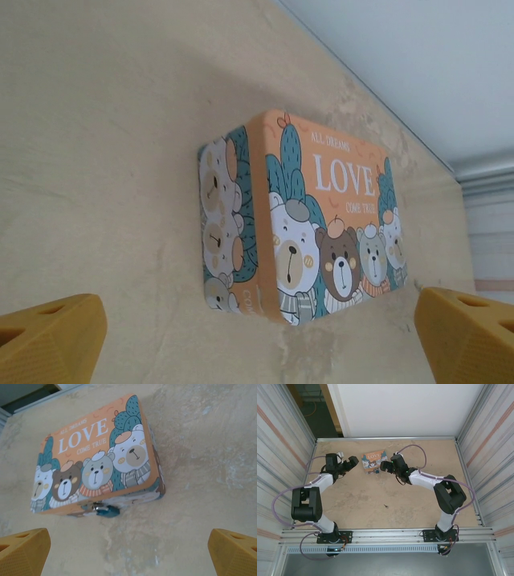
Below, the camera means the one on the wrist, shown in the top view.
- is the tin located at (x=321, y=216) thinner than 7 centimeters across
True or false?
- False.
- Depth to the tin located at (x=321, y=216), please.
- Roughly 207 millimeters.
